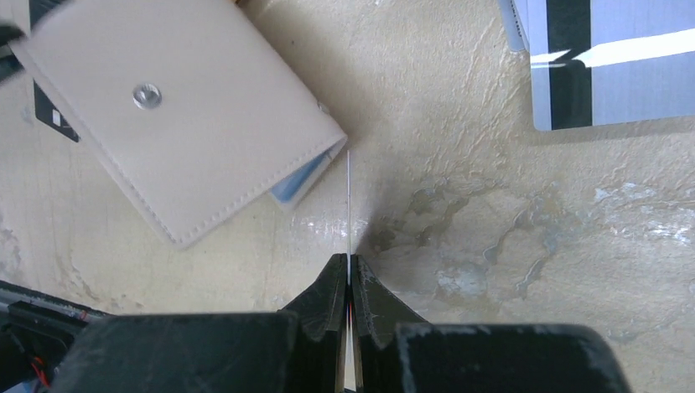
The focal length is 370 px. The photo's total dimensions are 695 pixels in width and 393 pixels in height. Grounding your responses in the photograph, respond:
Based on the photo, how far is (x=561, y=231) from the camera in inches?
5.98

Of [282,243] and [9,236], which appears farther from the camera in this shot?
[9,236]

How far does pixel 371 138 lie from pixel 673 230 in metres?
0.13

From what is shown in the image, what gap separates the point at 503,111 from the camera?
0.496 ft

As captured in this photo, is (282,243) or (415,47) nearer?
(415,47)

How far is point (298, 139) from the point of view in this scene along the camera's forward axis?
0.14m

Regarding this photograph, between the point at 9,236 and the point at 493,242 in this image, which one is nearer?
the point at 493,242

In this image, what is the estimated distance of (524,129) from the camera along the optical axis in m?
0.15

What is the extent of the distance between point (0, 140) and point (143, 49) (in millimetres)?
329

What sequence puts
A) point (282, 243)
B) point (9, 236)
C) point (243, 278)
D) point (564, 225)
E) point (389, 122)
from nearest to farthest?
point (564, 225)
point (389, 122)
point (282, 243)
point (243, 278)
point (9, 236)

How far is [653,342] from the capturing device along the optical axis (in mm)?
146

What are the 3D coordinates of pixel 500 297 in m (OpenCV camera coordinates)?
(0.073, 0.048, 0.170)

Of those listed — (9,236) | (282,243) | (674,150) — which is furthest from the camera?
(9,236)

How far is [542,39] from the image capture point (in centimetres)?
12.5

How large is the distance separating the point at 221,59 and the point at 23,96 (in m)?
0.28

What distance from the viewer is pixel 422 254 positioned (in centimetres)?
18.3

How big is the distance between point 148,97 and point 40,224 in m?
0.32

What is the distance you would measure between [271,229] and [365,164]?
0.08 m

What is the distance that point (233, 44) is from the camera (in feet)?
0.48

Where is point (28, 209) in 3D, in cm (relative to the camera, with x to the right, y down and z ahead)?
(-31.1, 1.3, 35.6)

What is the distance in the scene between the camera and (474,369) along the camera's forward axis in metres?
0.03

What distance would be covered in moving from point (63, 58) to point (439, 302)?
18.7 centimetres

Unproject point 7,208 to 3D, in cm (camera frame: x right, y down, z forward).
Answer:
(-34.5, 1.2, 37.2)
